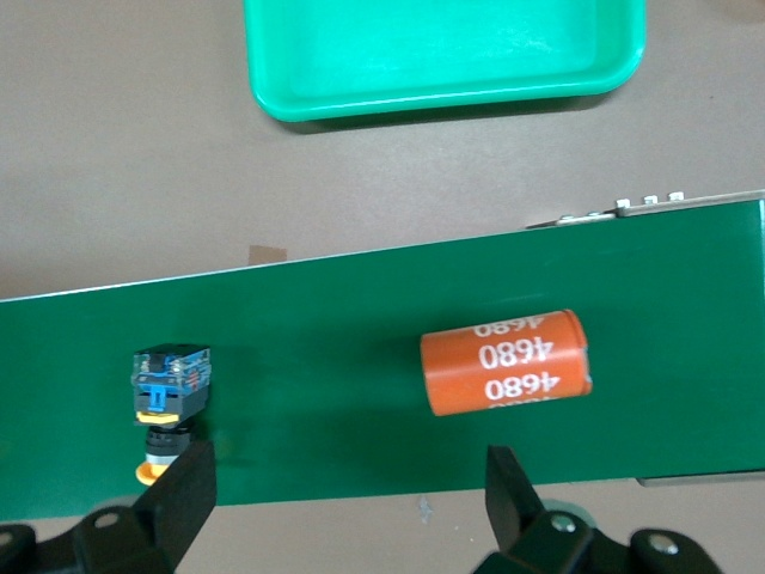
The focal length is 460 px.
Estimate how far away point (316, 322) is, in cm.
27.3
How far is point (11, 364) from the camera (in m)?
0.295
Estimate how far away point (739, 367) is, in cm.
25.4
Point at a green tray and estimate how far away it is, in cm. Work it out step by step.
Position in the image: (332, 59)
Edges: (249, 60), (638, 60)
Size in pixels = 638 - 249 = 389 px
Actual size ≈ 25.0 cm
Distance from the camera = focal length · actual size / size in pixels = 460 · 25.0 / 389 = 29.6 cm
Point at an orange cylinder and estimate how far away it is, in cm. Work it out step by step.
Position in the image: (527, 359)
Edges: (425, 374), (586, 350)
Size in pixels = √((586 - 425)² + (374 - 350)²) = 163 px
Actual size ≈ 7.8 cm
Distance from the camera = focal length · actual size / size in pixels = 460 · 7.8 / 163 = 22.0 cm
